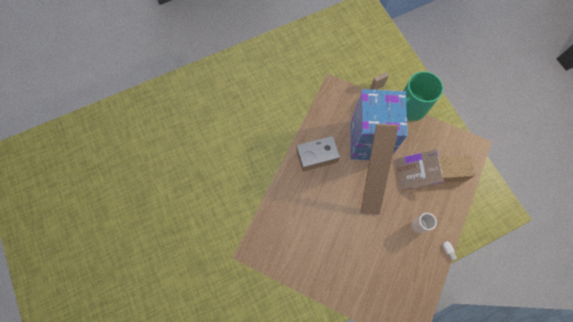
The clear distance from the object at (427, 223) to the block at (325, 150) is 22.1 centimeters.
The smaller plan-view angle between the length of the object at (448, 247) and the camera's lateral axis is 68°.
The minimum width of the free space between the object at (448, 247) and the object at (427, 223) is 4.6 centimeters.
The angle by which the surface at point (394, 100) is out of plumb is 90°.
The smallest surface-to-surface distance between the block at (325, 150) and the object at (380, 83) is 17.9 centimeters.
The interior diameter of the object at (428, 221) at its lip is 3.3 centimeters.
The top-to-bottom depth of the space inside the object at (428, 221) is 5.4 centimeters.
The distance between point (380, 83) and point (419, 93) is 10.8 centimeters.
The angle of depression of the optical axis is 71°.
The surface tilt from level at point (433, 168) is 33°.
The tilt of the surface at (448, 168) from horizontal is 0°.
